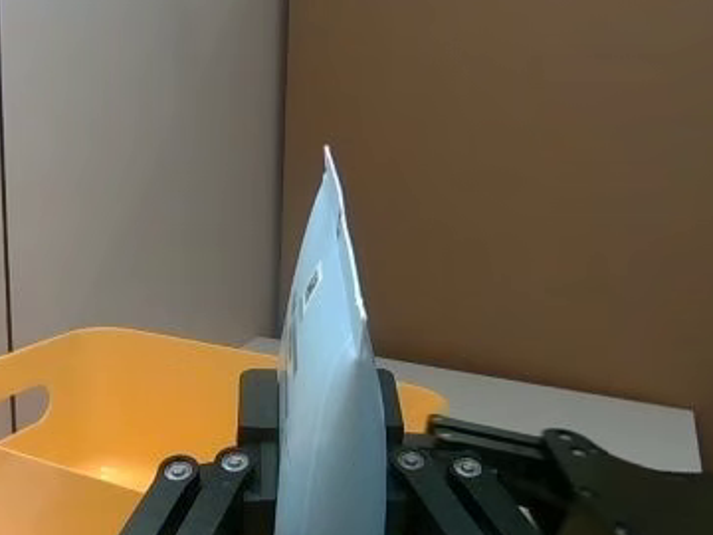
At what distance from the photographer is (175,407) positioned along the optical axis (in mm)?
596

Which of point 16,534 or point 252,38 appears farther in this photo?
point 252,38

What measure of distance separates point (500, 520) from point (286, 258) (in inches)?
33.44

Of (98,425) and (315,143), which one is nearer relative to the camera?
(98,425)

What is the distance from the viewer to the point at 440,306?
91.0 centimetres

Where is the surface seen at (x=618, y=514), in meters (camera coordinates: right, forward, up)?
(0.071, 0.221, -0.067)

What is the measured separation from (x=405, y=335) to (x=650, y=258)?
28.4cm

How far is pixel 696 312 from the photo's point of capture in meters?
0.811

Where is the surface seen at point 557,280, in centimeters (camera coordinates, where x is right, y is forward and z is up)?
(21.3, 85.4, -1.3)

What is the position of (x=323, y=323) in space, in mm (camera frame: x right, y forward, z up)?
(-6, 144, -10)

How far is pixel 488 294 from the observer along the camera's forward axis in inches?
34.90

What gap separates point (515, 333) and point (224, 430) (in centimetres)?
40.7

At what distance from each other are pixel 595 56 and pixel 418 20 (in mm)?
186

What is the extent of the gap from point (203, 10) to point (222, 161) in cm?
16.3

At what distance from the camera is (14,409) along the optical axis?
591 mm

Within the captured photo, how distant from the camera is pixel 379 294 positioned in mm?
935

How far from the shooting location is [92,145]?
2.075 ft

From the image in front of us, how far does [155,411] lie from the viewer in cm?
60.1

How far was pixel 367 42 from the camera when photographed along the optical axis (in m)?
0.866

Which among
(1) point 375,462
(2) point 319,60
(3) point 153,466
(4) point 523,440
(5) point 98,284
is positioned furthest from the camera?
(2) point 319,60

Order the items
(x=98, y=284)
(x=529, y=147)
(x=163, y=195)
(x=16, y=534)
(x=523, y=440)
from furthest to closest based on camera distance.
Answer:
(x=529, y=147) > (x=163, y=195) > (x=98, y=284) > (x=16, y=534) > (x=523, y=440)

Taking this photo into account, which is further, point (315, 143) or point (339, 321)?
point (315, 143)

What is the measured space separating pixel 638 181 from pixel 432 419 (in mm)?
609
